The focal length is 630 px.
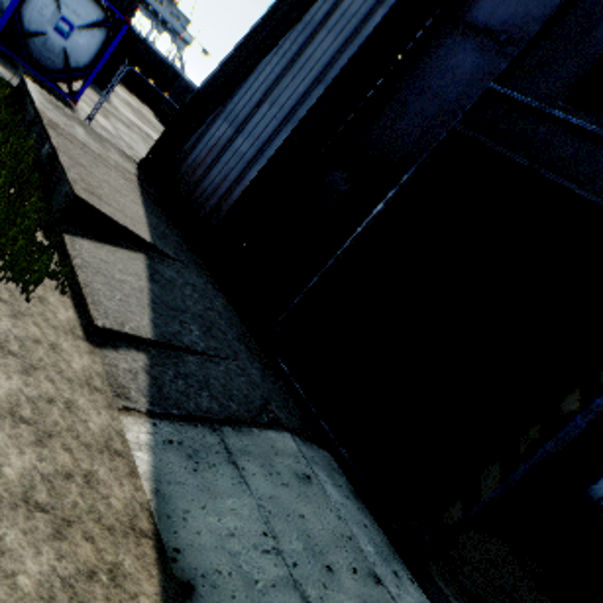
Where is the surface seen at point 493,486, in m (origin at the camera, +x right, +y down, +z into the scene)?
(2.12, 2.09, 6.97)

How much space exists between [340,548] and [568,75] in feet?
22.4

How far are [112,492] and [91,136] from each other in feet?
37.5

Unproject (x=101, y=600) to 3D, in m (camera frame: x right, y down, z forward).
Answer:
(-1.40, 2.09, 4.04)

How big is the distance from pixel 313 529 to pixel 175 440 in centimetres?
171

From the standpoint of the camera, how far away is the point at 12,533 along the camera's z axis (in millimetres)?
3969

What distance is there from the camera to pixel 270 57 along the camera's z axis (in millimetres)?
14857

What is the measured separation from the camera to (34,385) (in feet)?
18.6

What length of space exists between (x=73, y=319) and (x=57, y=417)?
2.26 m

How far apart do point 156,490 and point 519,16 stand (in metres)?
9.56

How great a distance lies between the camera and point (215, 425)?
7084mm

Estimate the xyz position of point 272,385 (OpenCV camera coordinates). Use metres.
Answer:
(-0.45, 1.24, 8.87)

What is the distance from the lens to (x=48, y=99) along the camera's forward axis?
575 inches

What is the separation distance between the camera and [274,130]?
13.4 meters

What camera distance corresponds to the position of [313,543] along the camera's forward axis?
605cm

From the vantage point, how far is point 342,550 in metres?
6.16

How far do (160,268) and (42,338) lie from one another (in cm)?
383

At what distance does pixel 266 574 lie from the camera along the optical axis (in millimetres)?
5360
